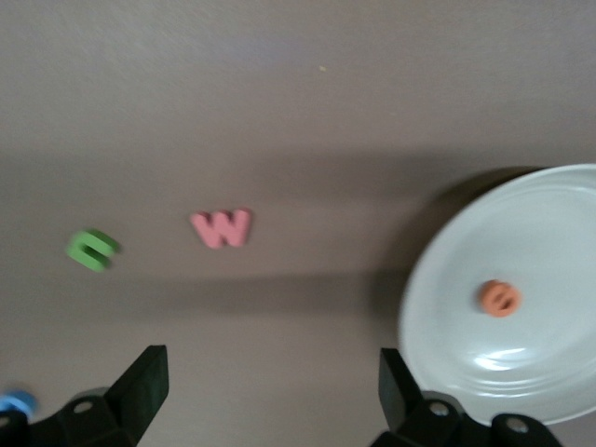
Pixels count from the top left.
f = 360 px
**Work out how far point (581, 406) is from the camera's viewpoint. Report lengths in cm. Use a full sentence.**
The depth of point (581, 406) is 26.9 cm.

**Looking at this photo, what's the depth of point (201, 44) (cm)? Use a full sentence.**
From where the picture was taken, point (201, 44) is about 20.5 cm away.

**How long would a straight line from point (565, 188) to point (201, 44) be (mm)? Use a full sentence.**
Measured in 3D, the distance from point (565, 188) to point (201, 44) is 238 mm.

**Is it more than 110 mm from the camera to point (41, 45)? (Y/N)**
Y.

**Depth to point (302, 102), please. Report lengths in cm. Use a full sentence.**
The depth of point (302, 102) is 21.6 cm.

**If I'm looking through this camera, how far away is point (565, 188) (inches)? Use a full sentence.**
In this image, the depth of point (565, 188) is roughly 8.8 in.

